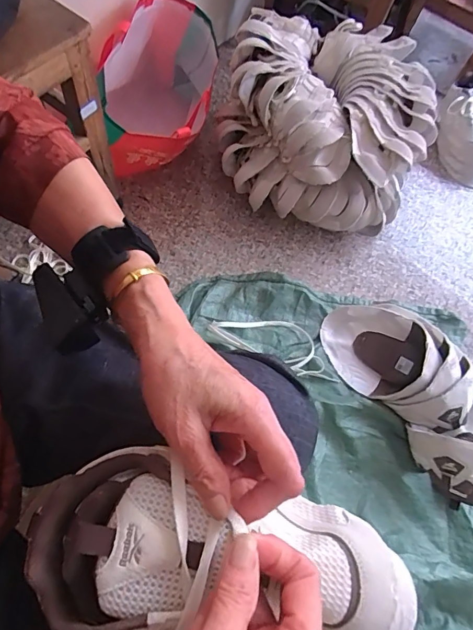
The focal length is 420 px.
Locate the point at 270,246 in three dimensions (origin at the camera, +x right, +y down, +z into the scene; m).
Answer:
(0.069, -0.141, 0.848)

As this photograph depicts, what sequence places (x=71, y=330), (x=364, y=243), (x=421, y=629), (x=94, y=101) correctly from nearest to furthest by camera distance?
(x=71, y=330), (x=94, y=101), (x=421, y=629), (x=364, y=243)

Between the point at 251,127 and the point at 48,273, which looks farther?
the point at 251,127

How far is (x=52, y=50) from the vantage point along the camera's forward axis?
0.481 meters

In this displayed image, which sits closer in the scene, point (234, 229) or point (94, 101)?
point (94, 101)

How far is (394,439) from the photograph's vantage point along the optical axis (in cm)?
72.4

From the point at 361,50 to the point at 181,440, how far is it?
0.759 metres

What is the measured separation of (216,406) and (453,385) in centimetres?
55.5

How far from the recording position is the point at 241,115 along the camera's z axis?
792 mm

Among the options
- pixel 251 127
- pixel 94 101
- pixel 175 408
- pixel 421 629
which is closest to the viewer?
pixel 175 408

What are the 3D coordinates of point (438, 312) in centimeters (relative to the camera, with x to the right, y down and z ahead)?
(38.7, -0.7, 81.5)

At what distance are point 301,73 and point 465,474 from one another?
0.675 meters

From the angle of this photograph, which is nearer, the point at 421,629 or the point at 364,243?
the point at 421,629

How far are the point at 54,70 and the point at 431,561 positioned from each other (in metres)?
0.866

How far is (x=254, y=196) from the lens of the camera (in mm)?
829

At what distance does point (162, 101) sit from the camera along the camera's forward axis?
0.852 m

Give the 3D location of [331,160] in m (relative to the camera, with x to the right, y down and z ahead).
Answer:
(0.162, -0.267, 0.703)

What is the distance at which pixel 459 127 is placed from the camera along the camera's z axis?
0.863 meters

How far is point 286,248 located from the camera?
84.8 cm

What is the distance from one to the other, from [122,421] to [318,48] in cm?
74.3

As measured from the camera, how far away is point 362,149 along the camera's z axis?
2.272 ft

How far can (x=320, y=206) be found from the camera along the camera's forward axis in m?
0.750

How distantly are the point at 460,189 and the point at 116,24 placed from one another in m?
0.776
